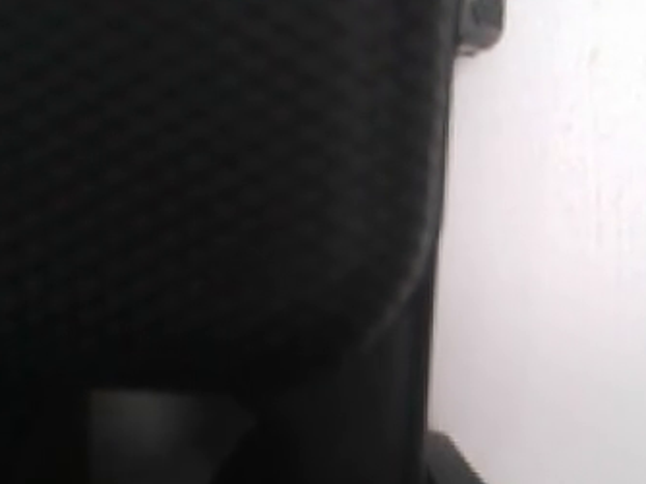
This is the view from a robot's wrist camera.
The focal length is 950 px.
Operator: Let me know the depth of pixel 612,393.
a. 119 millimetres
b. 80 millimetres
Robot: a
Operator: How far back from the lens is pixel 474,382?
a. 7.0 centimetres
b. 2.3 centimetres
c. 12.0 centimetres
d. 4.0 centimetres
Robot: c
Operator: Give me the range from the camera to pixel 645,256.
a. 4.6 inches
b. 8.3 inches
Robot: a
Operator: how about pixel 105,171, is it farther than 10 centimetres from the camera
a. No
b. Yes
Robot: a
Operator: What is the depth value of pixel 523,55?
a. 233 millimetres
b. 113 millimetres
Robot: b
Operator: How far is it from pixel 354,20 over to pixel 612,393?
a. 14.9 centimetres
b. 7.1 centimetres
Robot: b
